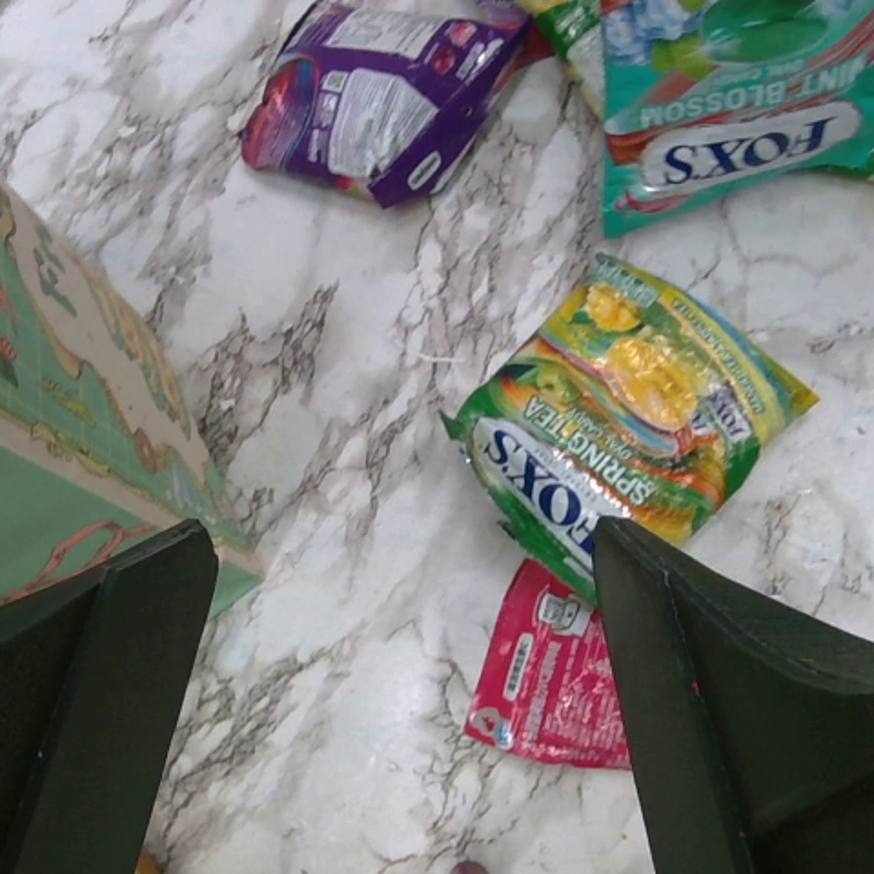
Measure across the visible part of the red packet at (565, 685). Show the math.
Actual span ≈ 7.3 cm
Opposite edges: (542, 762), (589, 606)
Span in pixels = √((589 − 542)² + (762 − 606)²) = 163 px
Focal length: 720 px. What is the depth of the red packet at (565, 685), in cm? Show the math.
Distance = focal length × actual span / span in pixels = 720 × 7.3 / 163 = 32.2 cm
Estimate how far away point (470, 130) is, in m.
0.401
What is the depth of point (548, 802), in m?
0.329
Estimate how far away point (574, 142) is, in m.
0.412
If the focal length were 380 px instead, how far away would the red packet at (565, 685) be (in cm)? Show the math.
Distance = focal length × actual span / span in pixels = 380 × 7.3 / 163 = 17.0 cm
